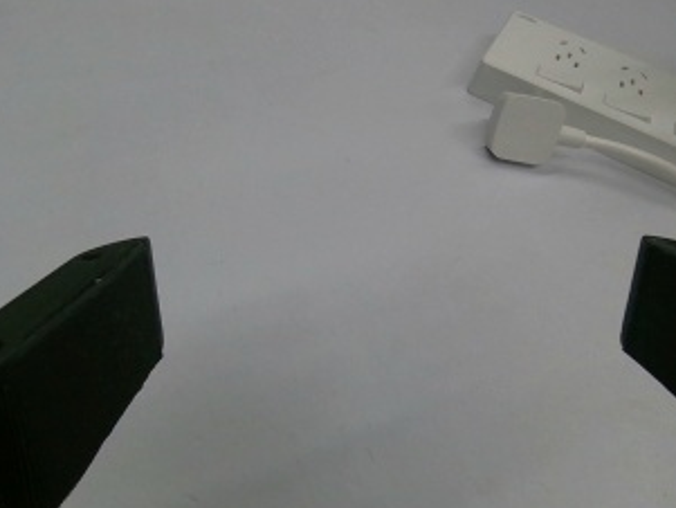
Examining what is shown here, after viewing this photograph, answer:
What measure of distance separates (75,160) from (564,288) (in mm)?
239

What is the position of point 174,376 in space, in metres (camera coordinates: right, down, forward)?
(-0.059, 0.044, 0.178)

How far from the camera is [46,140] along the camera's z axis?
23.6 cm

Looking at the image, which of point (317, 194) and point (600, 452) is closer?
point (600, 452)

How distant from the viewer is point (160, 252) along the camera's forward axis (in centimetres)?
20.8

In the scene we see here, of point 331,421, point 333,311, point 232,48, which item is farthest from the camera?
point 232,48

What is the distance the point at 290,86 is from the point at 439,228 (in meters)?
0.127

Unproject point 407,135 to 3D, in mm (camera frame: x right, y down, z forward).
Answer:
(40, -68, 280)

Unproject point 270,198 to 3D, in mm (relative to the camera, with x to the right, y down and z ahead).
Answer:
(-32, -26, 235)

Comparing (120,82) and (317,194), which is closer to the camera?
(317,194)

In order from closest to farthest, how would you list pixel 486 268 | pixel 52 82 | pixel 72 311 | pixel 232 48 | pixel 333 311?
pixel 72 311 → pixel 333 311 → pixel 486 268 → pixel 52 82 → pixel 232 48

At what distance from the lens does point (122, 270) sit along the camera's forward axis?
8.0cm

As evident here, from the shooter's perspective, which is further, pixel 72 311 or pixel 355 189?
pixel 355 189

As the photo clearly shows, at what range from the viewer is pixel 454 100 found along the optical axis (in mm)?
309

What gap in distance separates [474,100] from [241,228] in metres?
0.184

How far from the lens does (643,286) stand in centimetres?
8.9

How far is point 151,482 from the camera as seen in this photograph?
0.156m

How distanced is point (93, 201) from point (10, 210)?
3.2 centimetres

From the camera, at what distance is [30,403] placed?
6.1 centimetres

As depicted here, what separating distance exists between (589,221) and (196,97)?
227 mm

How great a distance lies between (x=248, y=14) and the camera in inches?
13.09

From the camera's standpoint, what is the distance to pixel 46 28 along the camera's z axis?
28.8 cm

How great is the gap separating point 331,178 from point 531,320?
0.118m
